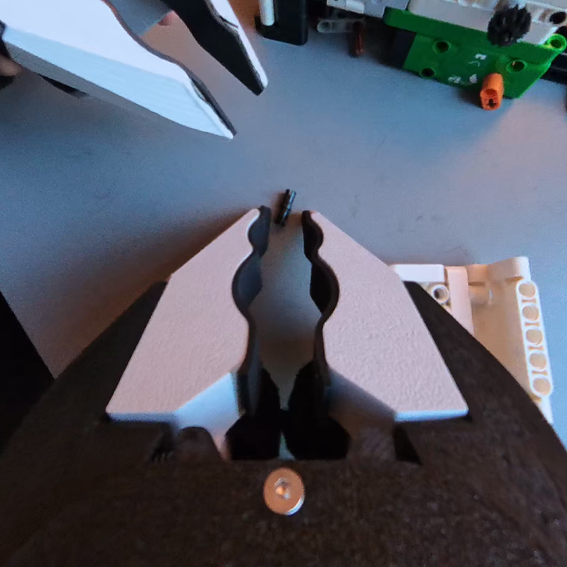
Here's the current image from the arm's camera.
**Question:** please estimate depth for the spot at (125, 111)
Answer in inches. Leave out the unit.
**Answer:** 6.3

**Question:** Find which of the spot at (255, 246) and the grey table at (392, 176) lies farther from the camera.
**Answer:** grey table at (392, 176)

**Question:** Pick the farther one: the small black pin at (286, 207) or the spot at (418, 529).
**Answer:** small black pin at (286, 207)

